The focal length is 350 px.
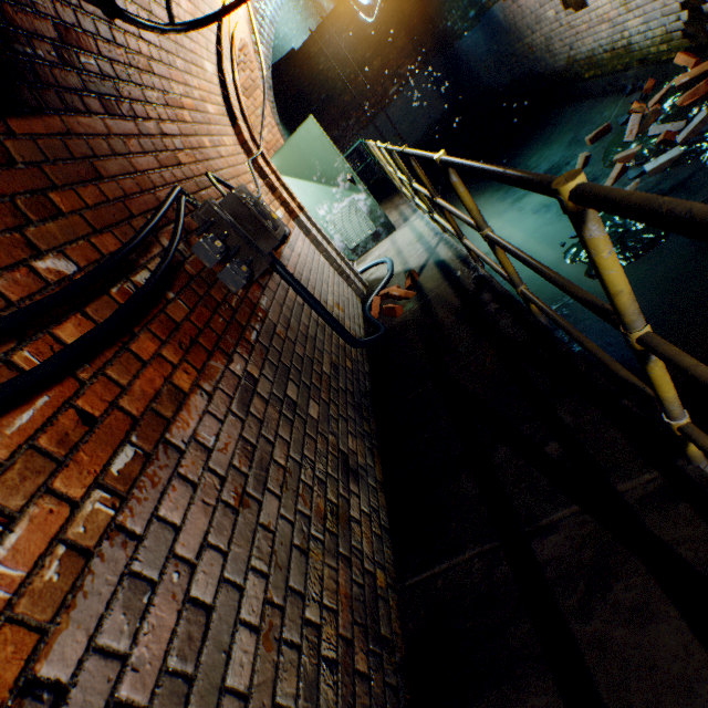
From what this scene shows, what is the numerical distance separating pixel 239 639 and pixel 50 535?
0.59 metres

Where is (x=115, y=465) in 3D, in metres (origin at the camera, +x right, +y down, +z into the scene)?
(-0.69, 0.32, 1.02)

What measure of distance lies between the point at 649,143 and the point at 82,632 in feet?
19.5

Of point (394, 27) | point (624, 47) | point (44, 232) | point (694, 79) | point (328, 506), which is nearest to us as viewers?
point (44, 232)

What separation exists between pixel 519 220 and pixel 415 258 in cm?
217

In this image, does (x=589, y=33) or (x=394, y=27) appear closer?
(x=589, y=33)

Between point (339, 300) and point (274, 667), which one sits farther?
point (339, 300)

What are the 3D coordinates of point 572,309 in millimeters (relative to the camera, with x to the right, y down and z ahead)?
(2220, -455, 3598)

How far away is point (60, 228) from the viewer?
4.20 feet

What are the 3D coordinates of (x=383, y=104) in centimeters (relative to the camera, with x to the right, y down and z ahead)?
(90, -763, 1083)

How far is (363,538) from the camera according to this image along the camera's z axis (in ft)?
5.91

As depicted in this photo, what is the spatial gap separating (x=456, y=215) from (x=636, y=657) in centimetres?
248

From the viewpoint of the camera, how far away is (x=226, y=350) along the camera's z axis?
1.77m

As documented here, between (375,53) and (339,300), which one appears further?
(375,53)

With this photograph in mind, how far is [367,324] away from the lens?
4.21m

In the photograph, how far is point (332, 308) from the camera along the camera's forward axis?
144 inches

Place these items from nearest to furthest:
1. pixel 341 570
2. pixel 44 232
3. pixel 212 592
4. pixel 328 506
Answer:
pixel 212 592 < pixel 44 232 < pixel 341 570 < pixel 328 506

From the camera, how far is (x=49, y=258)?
46.5 inches

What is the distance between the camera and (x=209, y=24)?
80.0 inches

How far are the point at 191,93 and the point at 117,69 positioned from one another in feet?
3.80

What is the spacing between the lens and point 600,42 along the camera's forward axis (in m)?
4.96

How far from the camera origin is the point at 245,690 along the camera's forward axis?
966mm

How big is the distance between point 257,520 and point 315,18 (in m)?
28.2
